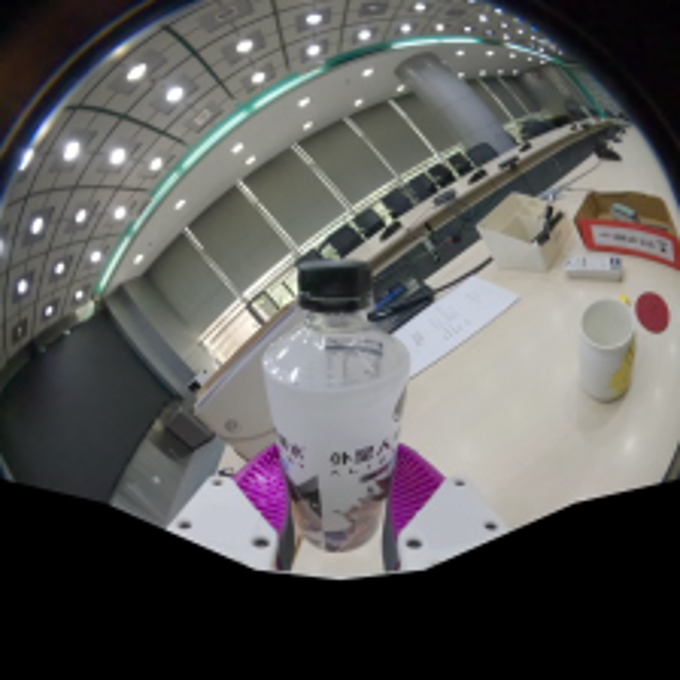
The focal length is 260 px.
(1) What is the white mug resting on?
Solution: The white mug is resting on the light-coloured table.
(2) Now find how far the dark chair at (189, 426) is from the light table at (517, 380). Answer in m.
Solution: around 4.00 m
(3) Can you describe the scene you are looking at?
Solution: I am in a large meeting room with long light-coloured tables, rows of dark chairs and many ceiling lights. A clear plastic bottle of cloudy liquid is right in front of me, between the purple fingers of my gripper. A mug, some open boxes and a sheet of paper are on the table nearby.
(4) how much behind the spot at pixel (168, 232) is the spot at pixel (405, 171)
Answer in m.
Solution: around 1.12 m
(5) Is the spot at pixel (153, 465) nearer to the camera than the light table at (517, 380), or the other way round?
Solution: the light table at (517, 380)
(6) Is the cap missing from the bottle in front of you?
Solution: No, the bottle has a black cap on it.
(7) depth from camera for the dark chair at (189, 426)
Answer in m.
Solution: around 3.23 m
